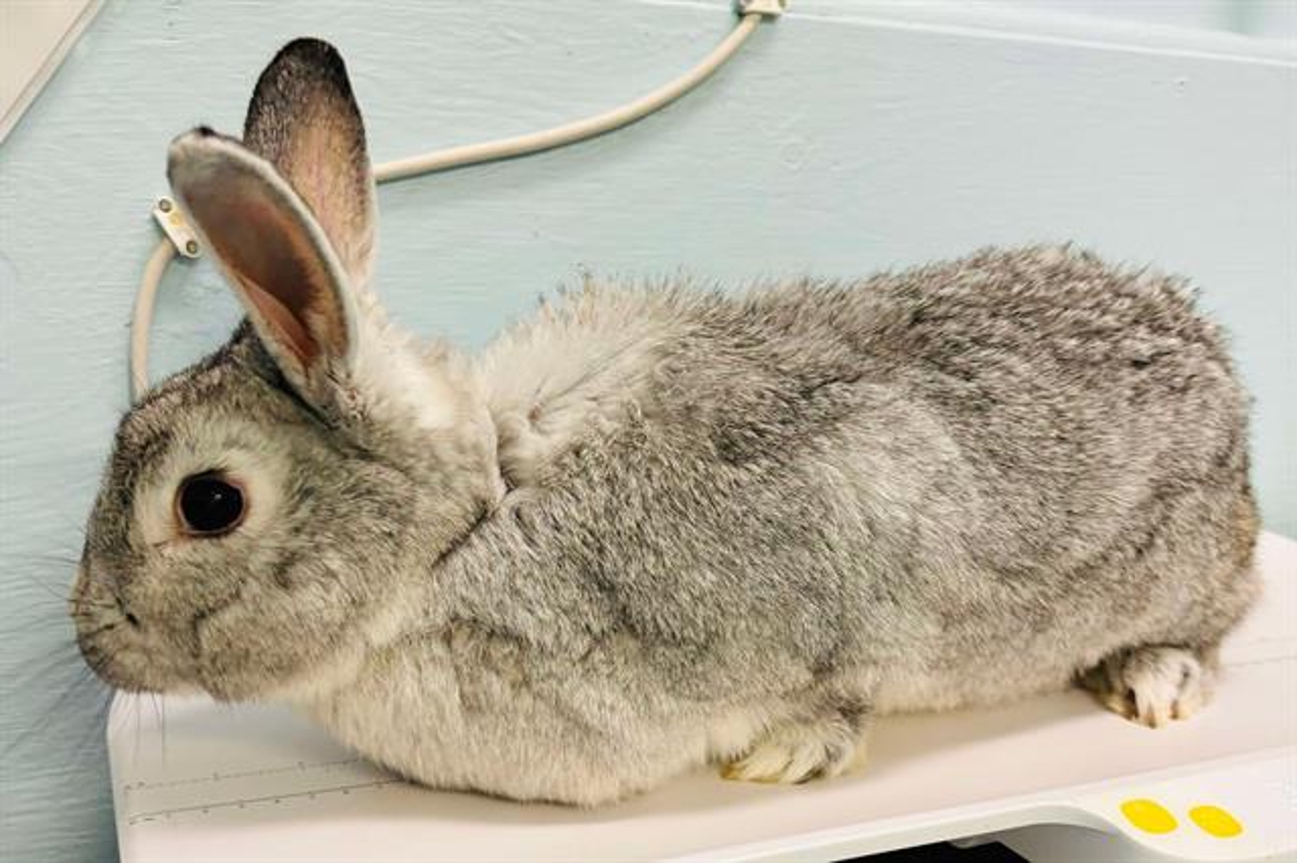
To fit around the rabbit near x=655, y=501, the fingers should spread 0.172 m.
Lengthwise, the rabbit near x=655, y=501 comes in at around 0.390 m.
